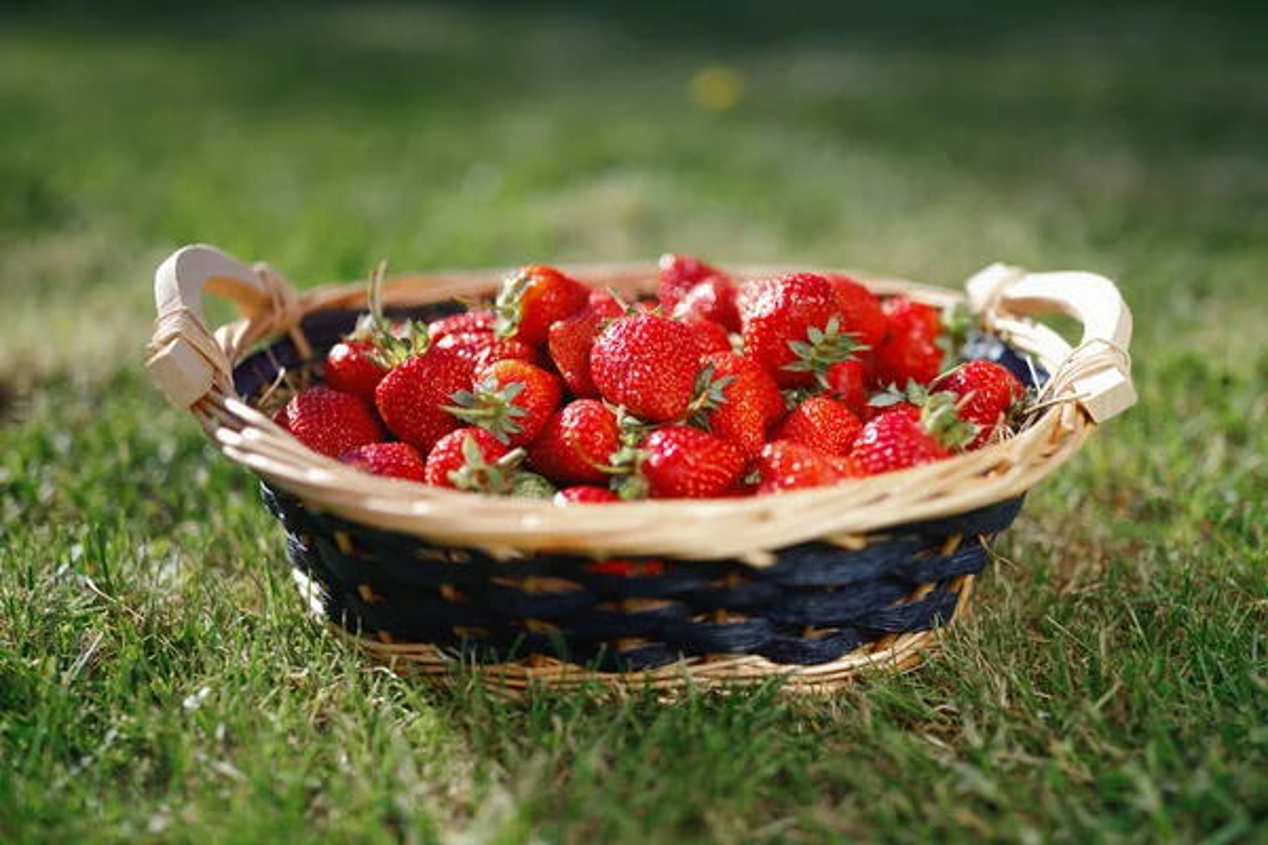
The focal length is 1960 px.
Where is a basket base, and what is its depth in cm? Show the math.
Pixel: (649, 679)
Edges: (307, 603), (935, 653)
Apparent size = √((935 - 307)² + (653 - 603)²) = 630 px
Physical size ≈ 21.1 cm
Depth = focal length × physical size / apparent size = 1960 × 21.1 / 630 = 65.6 cm
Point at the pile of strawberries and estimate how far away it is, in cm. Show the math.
Pixel: (656, 389)
Edges: (275, 415), (1017, 383)
Apparent size = √((1017 - 275)² + (415 - 383)²) = 743 px
Physical size ≈ 26.6 cm
Depth = focal length × physical size / apparent size = 1960 × 26.6 / 743 = 70.2 cm
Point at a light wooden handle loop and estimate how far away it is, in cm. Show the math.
Pixel: (1083, 305)
Edges: (992, 265), (1135, 393)
Apparent size = √((1135 - 992)² + (393 - 265)²) = 192 px
Physical size ≈ 7.0 cm
Depth = focal length × physical size / apparent size = 1960 × 7.0 / 192 = 71.5 cm
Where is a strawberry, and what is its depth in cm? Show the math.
Pixel: (795, 328)
Edges: (778, 279), (814, 383)
Apparent size = √((814 - 778)² + (383 - 279)²) = 110 px
Physical size ≈ 4.0 cm
Depth = focal length × physical size / apparent size = 1960 × 4.0 / 110 = 71.3 cm
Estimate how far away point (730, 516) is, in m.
0.593
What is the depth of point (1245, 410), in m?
0.913
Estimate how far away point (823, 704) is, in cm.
66.5
